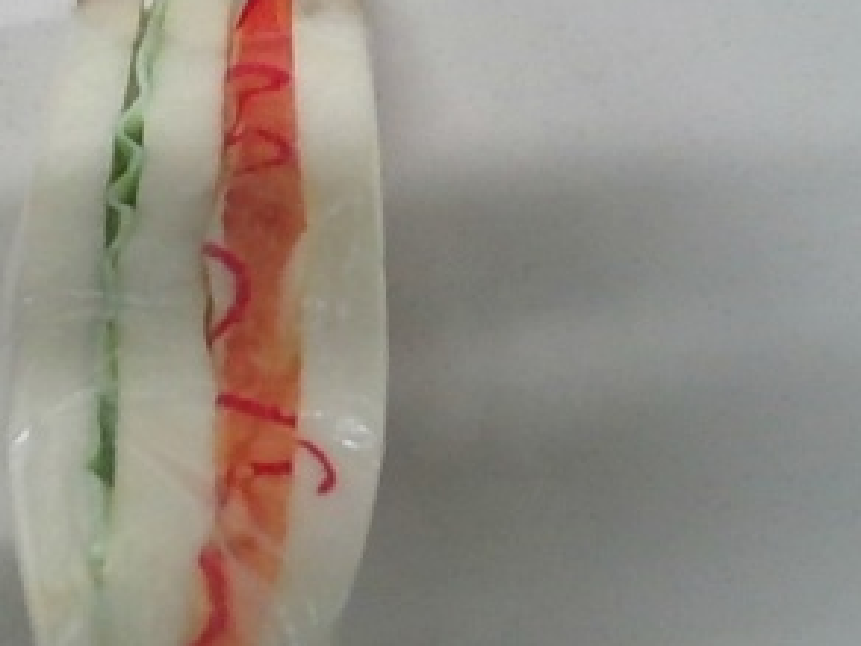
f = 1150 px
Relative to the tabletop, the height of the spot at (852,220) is zero centimetres.
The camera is twenty-two centimetres above the tabletop.
